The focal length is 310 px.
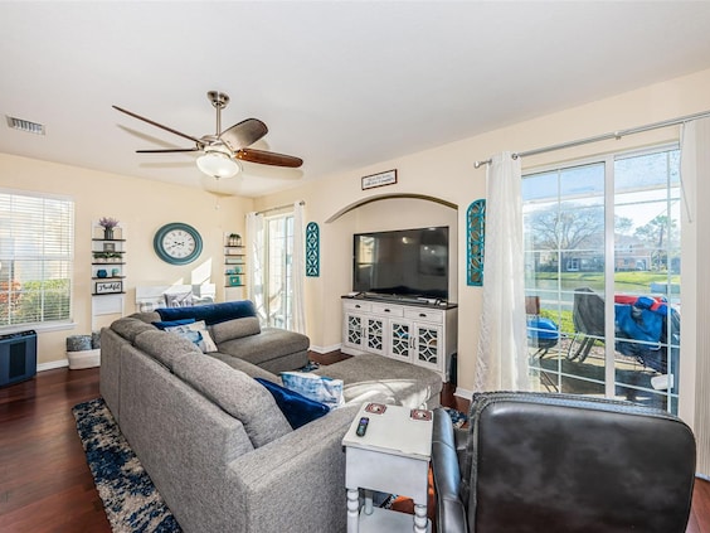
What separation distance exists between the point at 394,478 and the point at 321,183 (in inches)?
158

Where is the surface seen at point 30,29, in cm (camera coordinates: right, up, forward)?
(-171, 125, 167)

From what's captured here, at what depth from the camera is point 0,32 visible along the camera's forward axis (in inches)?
66.5

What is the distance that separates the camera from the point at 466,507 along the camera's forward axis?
1.01 meters

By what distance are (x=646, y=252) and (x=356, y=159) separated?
2.83 m

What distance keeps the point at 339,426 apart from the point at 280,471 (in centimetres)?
33

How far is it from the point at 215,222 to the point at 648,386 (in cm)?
580

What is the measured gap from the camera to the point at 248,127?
2.08m

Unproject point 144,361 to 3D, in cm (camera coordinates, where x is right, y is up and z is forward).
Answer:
(-132, -59, 196)

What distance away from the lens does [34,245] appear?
3.82 meters

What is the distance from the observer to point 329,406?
156 cm

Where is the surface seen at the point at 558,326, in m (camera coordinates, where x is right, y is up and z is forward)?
(1.73, -0.51, 2.56)

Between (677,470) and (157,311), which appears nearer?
(677,470)

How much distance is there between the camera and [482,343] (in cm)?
274

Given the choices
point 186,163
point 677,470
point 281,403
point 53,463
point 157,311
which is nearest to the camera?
point 677,470

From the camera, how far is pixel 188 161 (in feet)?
12.6

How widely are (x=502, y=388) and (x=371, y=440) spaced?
77.3 inches

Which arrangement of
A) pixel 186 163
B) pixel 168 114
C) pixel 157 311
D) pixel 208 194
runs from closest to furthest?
pixel 168 114, pixel 157 311, pixel 186 163, pixel 208 194

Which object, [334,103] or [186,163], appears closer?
[334,103]

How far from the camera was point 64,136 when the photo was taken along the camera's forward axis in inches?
120

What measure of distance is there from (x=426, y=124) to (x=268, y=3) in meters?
1.64

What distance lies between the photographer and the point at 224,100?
7.48ft

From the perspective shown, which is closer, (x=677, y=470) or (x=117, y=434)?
(x=677, y=470)
